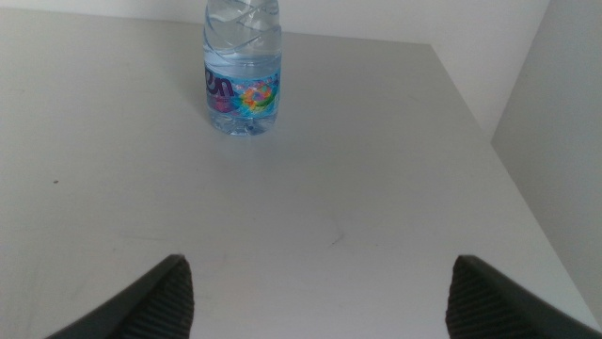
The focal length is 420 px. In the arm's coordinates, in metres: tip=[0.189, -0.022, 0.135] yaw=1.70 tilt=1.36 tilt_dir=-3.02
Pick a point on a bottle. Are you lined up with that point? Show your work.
Bottle: pixel (243, 76)
Going straight down, the gripper lands: below the picture
Error right in the picture ~ -0.051 m
Error up in the picture ~ 0.243 m
Picture right, in the arm's axes = (cos(yaw), sin(yaw)) = (cos(1.70), sin(1.70)) = (-0.129, 0.992)
Picture up, in the arm's axes = (-sin(yaw), cos(yaw)) = (-0.992, -0.129)
Move = error right * picture right + error up * picture up = -0.051 * (-0.129, 0.992) + 0.243 * (-0.992, -0.129) = (-0.234, -0.082) m
Goal = tip + move = (0.189, -0.022) + (-0.234, -0.082) = (-0.045, -0.104) m
Distance to move = sqrt((-0.234)**2 + (-0.082)**2) = 0.248 m
Lined up (within 0.02 m)? 0.248 >= 0.02, so no
